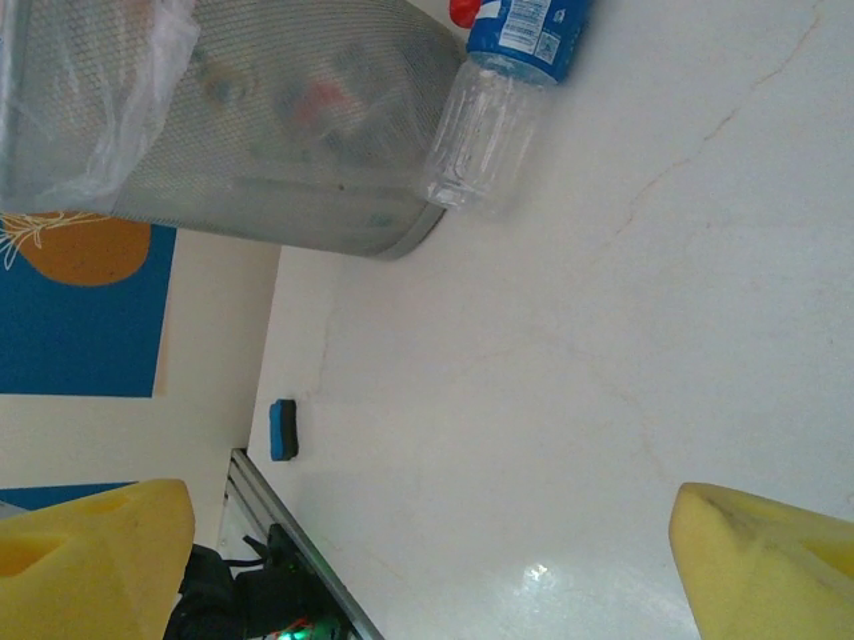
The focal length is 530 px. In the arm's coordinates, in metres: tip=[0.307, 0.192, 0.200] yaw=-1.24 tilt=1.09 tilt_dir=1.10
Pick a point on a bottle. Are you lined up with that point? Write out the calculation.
Bottle: at (521, 47)
Spot straight below the gripper: (819, 472)
Offset right in the image: about -0.097 m
Offset up in the image: about 0.233 m
Image right, in the arm's axes = (cos(yaw), sin(yaw)) = (cos(-1.24), sin(-1.24)) = (0.325, -0.946)
Image up, in the arm's axes = (-sin(yaw), cos(yaw)) = (0.946, 0.325)
Move = offset right * image right + offset up * image up = -0.097 * (0.325, -0.946) + 0.233 * (0.946, 0.325) = (0.189, 0.167) m
New position = tip + move = (0.307, 0.192) + (0.189, 0.167) = (0.496, 0.359) m
Distance to move = sqrt(0.189^2 + 0.167^2) = 0.252 m
Lined up (within 0.02 m)? 0.252 >= 0.02, so no
